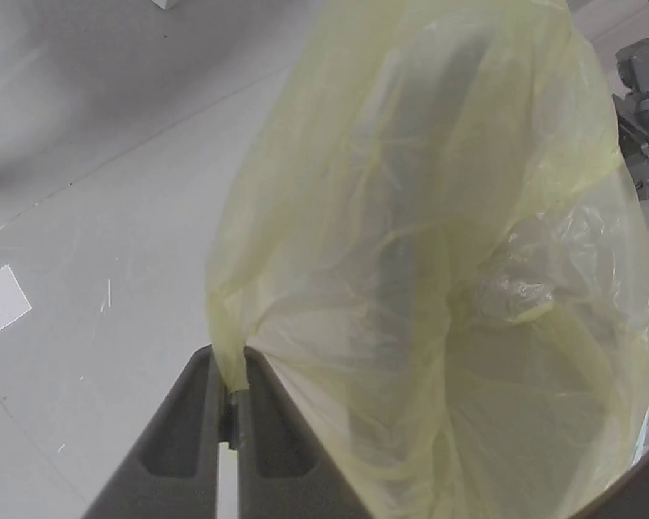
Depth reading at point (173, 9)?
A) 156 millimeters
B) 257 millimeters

B

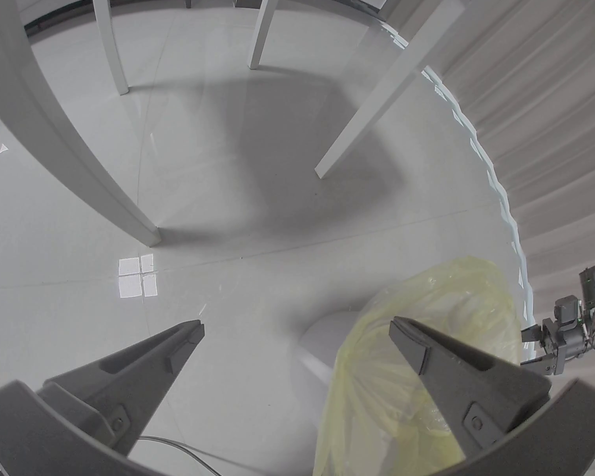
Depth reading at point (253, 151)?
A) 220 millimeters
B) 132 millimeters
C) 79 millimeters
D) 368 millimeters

D

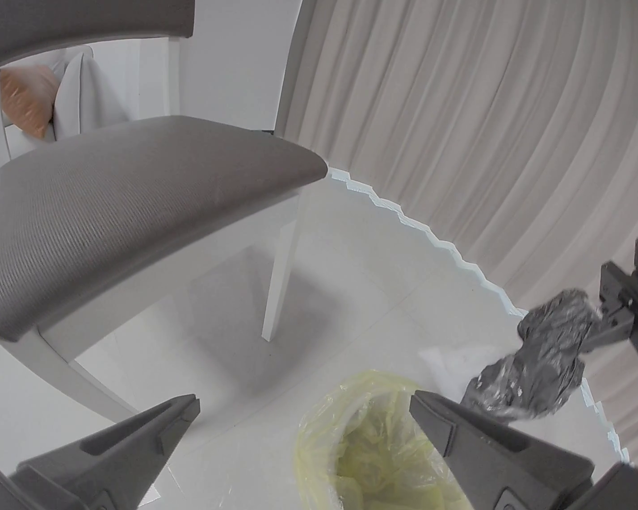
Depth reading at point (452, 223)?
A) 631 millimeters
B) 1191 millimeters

B

